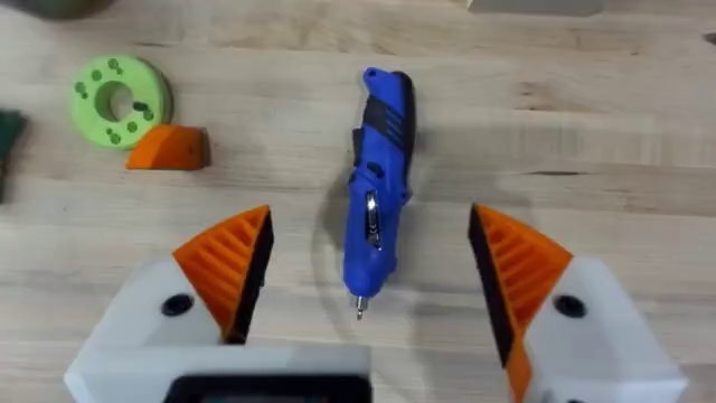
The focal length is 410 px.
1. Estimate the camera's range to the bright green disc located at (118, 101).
around 0.396 m
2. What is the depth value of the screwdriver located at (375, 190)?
around 0.353 m
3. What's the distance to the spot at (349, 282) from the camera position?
around 0.361 m
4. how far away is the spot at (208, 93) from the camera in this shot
around 0.395 m
